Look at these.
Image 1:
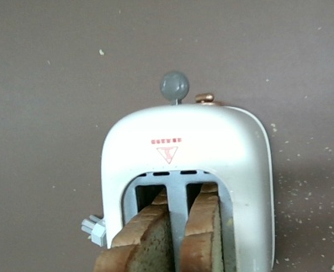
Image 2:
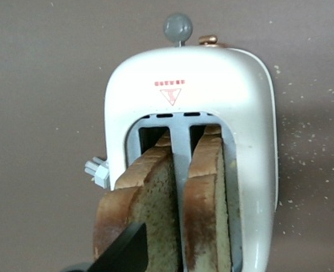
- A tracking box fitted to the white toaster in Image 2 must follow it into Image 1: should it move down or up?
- down
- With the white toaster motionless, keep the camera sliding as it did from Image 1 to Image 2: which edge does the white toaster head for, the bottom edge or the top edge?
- the top edge
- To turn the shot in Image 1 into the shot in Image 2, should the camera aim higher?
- no
